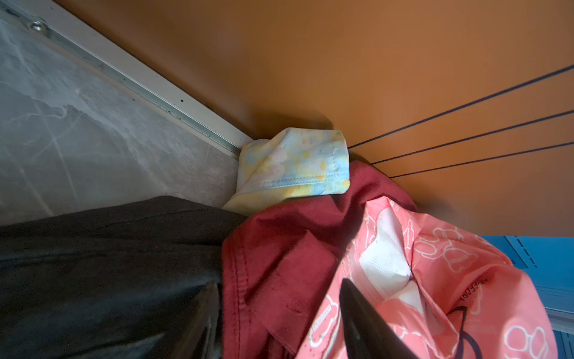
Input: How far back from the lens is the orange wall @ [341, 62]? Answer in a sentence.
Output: That's 14.6 centimeters.
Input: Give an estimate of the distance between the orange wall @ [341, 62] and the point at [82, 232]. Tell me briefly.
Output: Looks like 19.3 centimeters.
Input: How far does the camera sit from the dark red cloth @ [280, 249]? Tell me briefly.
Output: Close to 13.4 centimeters.
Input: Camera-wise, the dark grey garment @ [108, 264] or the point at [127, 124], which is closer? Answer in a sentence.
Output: Pretty sure it's the dark grey garment @ [108, 264].
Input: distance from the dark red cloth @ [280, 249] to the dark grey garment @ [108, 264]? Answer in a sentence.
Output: The distance is about 9.3 centimeters.
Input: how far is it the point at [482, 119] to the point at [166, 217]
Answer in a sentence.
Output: That's roughly 24.4 centimeters.
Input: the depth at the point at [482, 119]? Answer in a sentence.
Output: The camera is 15.2 centimeters from the point at [482, 119].
